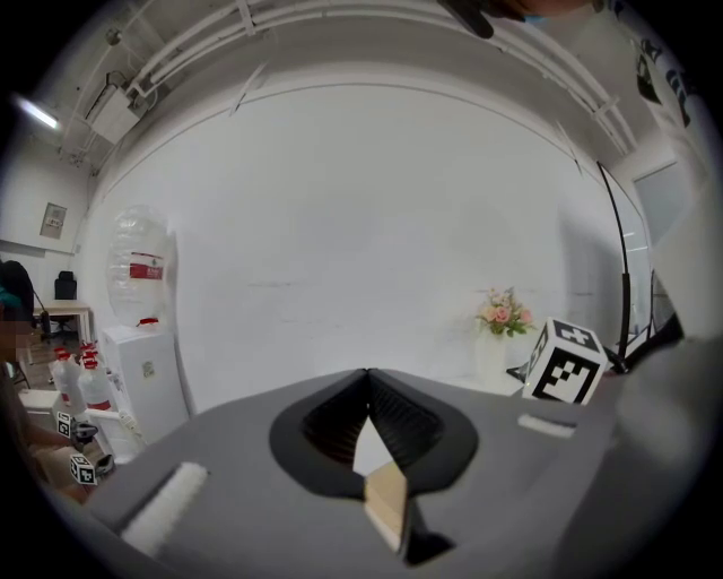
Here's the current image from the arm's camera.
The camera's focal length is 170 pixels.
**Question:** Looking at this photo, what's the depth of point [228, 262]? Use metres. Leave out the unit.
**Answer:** 0.53

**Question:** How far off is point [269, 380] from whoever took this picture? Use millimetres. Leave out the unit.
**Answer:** 501

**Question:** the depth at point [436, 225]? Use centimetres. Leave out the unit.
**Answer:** 53

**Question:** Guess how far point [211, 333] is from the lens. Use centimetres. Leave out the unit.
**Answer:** 51

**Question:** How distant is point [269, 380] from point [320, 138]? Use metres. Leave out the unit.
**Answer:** 0.94

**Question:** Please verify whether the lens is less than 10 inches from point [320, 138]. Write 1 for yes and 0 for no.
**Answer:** 0

